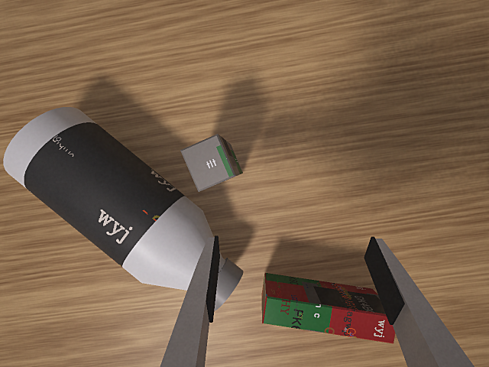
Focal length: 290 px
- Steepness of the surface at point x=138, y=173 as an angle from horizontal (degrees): 62
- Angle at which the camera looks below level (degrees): 86
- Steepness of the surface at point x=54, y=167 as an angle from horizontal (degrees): 5
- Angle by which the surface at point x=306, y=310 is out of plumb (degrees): 90
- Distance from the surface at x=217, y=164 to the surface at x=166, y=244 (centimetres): 5.4
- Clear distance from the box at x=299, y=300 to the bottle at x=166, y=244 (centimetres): 1.7
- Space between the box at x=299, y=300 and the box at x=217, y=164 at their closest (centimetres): 7.2
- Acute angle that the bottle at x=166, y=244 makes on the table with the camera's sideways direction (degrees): 39
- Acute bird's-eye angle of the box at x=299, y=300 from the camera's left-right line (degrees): 8
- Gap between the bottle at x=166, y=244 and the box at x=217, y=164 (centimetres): 1.6
